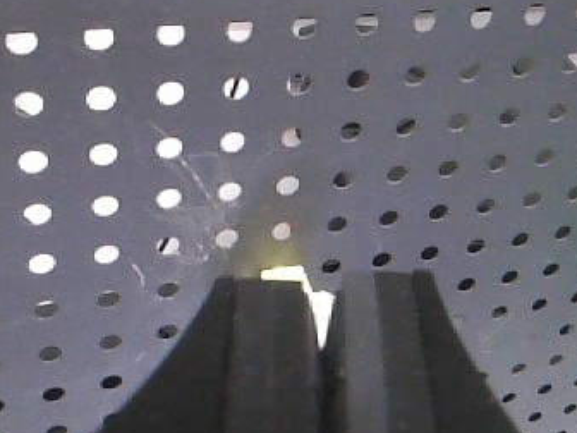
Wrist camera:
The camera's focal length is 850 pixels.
Q1. What's the spatial distance between the black perforated metal board at (52, 174) and the spot at (409, 107)? Answer in m. Tell me briefly.
A1. roughly 0.096 meters

Q2. Between the spot at (66, 148) and the spot at (76, 373), how far is it? Answer in m. Answer in a sentence.
A2. The distance is about 0.076 meters.

Q3. Determine whether the black perforated metal board at (52, 174) is positioned farther from the camera than the spot at (318, 401).
A3. yes

Q4. Can you see whether the spot at (66, 148) or the spot at (76, 373) is farther from the camera? Answer in a sentence.
A4. The spot at (76, 373) sits farther back.

Q5. The spot at (145, 67) to the spot at (318, 401), how far? Answer in m. Tell me briefly.
A5. Looks like 0.133 meters.

